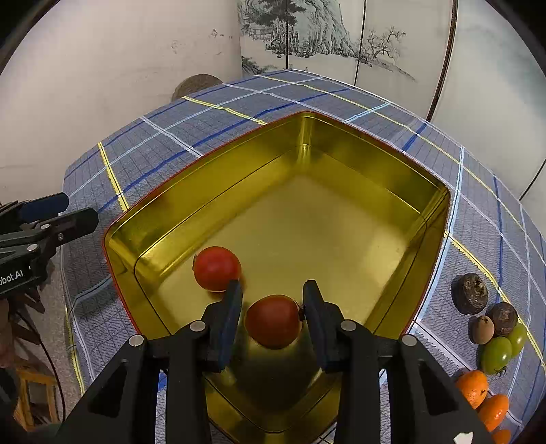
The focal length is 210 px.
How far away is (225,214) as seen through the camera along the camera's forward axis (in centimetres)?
18.2

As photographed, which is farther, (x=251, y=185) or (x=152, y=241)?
(x=251, y=185)

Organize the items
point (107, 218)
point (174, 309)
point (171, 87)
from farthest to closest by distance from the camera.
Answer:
1. point (171, 87)
2. point (107, 218)
3. point (174, 309)

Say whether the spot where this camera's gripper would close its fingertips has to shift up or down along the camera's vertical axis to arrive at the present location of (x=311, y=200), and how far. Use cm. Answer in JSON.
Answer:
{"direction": "up", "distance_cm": 6.6}

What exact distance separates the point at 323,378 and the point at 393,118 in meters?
0.43

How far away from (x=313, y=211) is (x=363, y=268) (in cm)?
6.7

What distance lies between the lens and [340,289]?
14.2 cm

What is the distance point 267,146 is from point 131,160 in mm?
208

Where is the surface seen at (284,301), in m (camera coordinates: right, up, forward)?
(0.007, -0.036, 0.106)

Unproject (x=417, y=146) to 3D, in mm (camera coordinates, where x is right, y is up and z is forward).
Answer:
(241, 141, 262)

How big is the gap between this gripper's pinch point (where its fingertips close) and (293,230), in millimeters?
60

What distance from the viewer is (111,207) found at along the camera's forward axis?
0.20m

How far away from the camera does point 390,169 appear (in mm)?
177

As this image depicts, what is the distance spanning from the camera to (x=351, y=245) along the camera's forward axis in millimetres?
163

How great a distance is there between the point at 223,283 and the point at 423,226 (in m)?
0.19

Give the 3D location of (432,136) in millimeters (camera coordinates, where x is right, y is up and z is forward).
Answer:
(325, 192, 295)

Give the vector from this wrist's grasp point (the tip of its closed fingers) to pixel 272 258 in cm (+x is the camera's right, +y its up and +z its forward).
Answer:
(0.0, 1.7, 2.9)

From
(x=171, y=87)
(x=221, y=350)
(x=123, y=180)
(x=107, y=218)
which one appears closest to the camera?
(x=221, y=350)

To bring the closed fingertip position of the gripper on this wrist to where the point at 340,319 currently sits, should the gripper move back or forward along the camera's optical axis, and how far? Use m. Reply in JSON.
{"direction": "back", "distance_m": 0.048}

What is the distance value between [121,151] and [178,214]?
23.3 cm

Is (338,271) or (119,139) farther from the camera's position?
(119,139)

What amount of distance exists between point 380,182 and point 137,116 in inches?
62.48

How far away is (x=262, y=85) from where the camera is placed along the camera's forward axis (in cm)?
40.1

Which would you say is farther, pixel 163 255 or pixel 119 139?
pixel 119 139

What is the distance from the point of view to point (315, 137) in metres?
0.22

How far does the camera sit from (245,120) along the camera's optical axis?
11.37 inches

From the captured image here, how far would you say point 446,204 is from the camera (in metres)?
0.13
